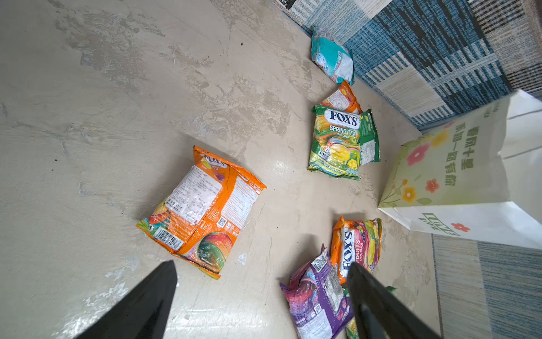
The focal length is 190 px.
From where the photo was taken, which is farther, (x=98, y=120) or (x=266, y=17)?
(x=266, y=17)

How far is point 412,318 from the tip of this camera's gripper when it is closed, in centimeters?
5.9

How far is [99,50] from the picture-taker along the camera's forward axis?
260 mm

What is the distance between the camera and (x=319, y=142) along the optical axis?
413 millimetres

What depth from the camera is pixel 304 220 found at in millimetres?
388

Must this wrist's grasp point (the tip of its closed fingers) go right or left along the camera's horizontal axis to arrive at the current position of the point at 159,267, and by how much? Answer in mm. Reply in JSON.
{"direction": "left", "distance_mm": 47}

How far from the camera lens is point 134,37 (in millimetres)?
286

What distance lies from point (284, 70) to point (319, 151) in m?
0.192

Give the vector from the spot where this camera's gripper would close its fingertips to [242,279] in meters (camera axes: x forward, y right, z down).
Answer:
(0.208, -0.032, 0.121)

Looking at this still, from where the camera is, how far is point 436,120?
30.85 inches

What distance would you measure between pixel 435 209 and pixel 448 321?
1.623 ft

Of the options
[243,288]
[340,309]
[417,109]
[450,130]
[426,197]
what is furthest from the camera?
[417,109]

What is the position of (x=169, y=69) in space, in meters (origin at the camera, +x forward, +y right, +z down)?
(0.303, -0.148, -0.143)

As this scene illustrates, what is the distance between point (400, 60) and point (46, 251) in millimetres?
844

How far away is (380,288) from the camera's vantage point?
0.074 meters

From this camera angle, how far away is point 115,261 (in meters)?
0.230

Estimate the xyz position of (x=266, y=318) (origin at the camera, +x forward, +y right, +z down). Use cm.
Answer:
(31.1, 0.7, 23.7)

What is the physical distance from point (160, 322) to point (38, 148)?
0.259 metres

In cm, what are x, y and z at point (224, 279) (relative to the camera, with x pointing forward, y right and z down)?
(28.9, -5.8, 16.4)

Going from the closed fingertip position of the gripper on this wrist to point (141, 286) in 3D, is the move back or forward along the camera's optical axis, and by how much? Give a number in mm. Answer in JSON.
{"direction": "back", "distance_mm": 19}

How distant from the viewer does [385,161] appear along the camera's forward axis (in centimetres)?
59.5

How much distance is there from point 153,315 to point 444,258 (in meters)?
0.943

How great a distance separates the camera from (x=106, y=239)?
0.230 m

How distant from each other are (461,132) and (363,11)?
356mm

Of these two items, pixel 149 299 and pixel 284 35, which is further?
pixel 284 35

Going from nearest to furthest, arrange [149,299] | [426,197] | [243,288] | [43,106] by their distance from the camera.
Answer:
1. [149,299]
2. [43,106]
3. [243,288]
4. [426,197]

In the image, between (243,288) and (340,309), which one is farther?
(340,309)
